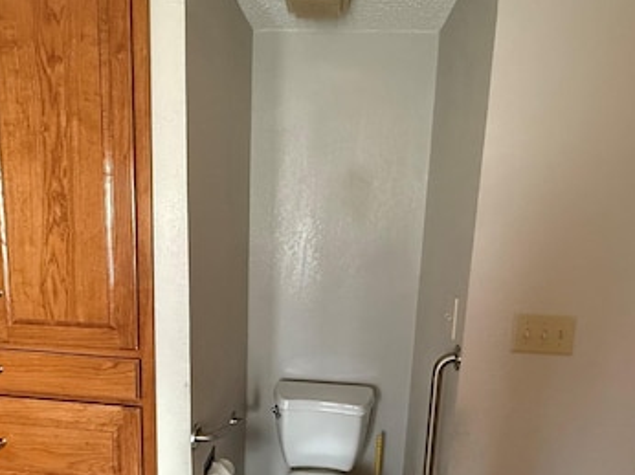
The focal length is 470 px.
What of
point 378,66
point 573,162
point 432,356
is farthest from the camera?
point 378,66

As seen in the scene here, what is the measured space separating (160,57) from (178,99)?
4.5 inches

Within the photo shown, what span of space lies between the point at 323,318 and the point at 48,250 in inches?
49.3

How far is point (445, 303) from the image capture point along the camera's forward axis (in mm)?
1595

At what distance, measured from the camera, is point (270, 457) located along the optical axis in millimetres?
2305

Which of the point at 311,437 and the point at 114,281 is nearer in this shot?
the point at 114,281

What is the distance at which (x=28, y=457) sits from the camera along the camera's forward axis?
137 centimetres

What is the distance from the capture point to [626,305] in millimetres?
1239

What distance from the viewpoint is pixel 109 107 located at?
130 centimetres

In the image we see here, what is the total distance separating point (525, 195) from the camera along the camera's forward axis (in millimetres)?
1224

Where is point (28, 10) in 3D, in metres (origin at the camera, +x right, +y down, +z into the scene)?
(-0.77, -0.59, 1.30)

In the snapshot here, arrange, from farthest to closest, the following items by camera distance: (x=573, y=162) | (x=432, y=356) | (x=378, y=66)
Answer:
(x=378, y=66)
(x=432, y=356)
(x=573, y=162)

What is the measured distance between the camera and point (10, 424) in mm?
1370

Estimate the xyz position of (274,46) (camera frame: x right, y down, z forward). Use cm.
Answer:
(-20, -83, 218)

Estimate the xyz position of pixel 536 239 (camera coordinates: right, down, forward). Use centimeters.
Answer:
(56, 1, 123)

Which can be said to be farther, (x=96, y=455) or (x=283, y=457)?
(x=283, y=457)

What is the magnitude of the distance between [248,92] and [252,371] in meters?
1.29

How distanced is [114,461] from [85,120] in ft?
3.28

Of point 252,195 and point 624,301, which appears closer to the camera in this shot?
point 624,301

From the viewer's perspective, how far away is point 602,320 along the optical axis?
1.24m

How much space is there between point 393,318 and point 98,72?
1.55 metres

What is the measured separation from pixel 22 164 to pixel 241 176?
86cm

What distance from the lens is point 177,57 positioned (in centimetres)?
129
